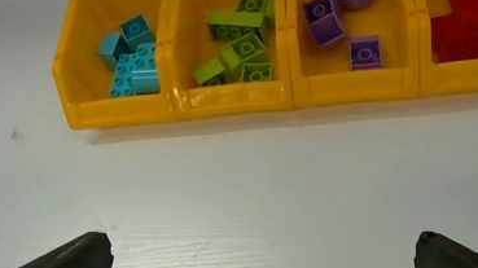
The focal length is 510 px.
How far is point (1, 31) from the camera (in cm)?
66.8
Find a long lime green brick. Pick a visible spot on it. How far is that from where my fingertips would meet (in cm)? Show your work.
Where the fingertips would meet: pixel (259, 242), depth: about 14.9 cm
Long lime green brick: pixel (228, 25), depth: about 56.1 cm
Forward = object depth - fingertip depth = 56.1 - 14.9 = 41.2 cm
Right of the fingertips: about -3.4 cm
Down from the fingertips: about -18.2 cm
Distance = sqrt(forward^2 + right^2 + down^2) = sqrt(41.2^2 + (-3.4)^2 + (-18.2)^2) = 45.2 cm
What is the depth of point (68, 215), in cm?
52.6
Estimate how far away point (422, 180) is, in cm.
47.4
